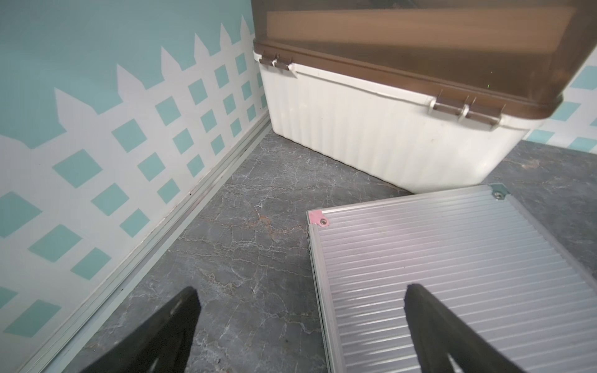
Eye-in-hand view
### Which is farther from the spot the photo was taken from, the surface at (x=259, y=97) or the surface at (x=308, y=181)?
the surface at (x=259, y=97)

### Which is farther from the spot the photo was taken from, the surface at (x=90, y=89) or the surface at (x=380, y=360)?
the surface at (x=90, y=89)

### what is distance of the surface at (x=328, y=266) to the camera
about 16.8 cm

### Camera-to-surface at (x=409, y=251) range?
about 17.4 cm

